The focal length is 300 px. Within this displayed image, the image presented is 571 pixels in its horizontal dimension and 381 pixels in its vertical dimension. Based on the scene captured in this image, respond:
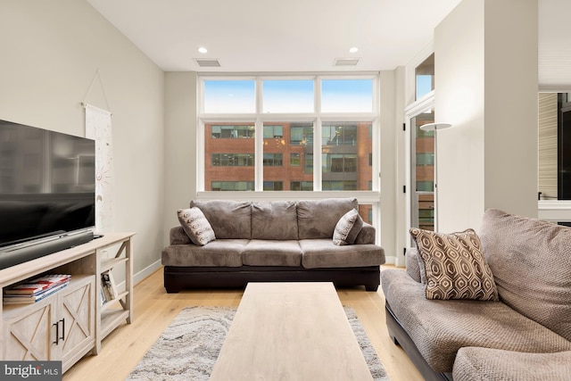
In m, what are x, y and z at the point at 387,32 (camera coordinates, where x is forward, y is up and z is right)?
(3.37, 1.77, 1.14)

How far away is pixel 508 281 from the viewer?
5.90 feet

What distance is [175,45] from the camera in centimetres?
367

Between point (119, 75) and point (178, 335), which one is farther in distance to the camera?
point (119, 75)

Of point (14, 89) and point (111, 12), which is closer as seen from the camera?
point (14, 89)

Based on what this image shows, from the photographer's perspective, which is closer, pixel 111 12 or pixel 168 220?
pixel 111 12

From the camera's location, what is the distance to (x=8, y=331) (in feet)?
4.74

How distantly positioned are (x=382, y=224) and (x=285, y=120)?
7.06ft

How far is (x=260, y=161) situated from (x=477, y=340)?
12.1ft

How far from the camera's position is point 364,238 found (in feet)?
11.6

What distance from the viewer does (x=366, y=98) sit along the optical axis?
467 cm

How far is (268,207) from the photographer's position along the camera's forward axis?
410 cm

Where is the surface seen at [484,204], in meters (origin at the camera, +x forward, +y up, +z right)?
(2.56, -0.12, 1.70)

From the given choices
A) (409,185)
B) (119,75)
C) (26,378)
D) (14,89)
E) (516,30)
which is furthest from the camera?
(409,185)

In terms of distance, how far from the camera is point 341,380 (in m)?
1.16

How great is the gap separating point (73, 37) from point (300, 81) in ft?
9.71

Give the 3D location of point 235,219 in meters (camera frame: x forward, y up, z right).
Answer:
(3.97, -0.38, -0.65)

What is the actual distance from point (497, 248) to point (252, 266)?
2282mm

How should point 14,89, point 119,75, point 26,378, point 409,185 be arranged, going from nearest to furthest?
point 26,378, point 14,89, point 119,75, point 409,185

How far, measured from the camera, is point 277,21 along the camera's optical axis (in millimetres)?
3145

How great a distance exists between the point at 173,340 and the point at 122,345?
1.19ft

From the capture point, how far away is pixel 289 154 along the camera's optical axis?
4672 mm

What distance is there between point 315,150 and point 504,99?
2.52m
